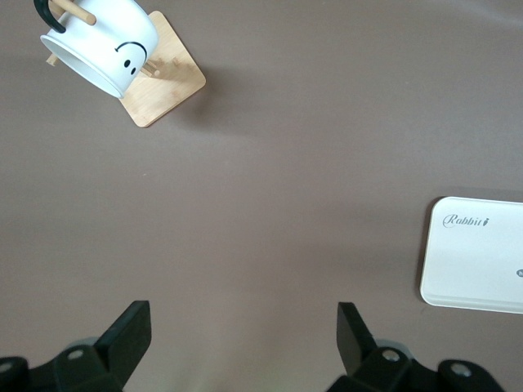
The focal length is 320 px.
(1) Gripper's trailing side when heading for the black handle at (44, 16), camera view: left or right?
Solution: right
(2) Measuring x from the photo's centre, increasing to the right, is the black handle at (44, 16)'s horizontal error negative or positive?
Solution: negative
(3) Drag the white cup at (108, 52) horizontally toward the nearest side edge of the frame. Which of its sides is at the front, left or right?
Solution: left
